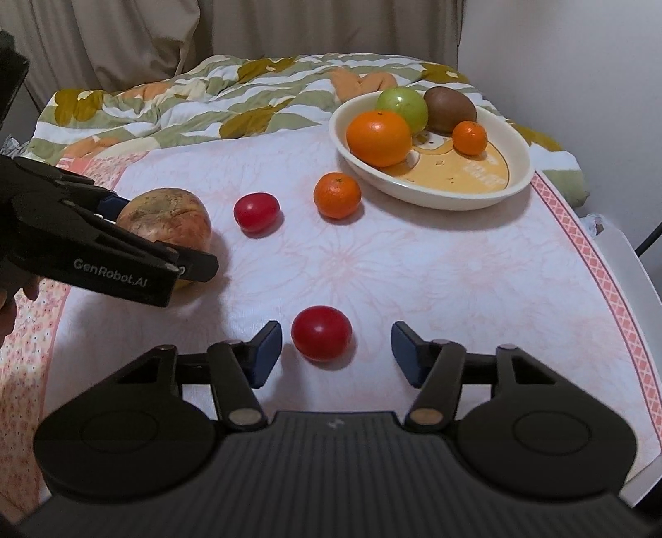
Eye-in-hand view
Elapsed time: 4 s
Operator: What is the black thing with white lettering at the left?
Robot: A gripper
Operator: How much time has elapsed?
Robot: 4 seconds have elapsed.
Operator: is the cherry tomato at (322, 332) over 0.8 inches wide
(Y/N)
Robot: Y
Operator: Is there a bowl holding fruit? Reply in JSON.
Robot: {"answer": "yes"}
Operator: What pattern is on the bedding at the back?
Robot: It has a leafy floral pattern in green, white, mustard and orange.
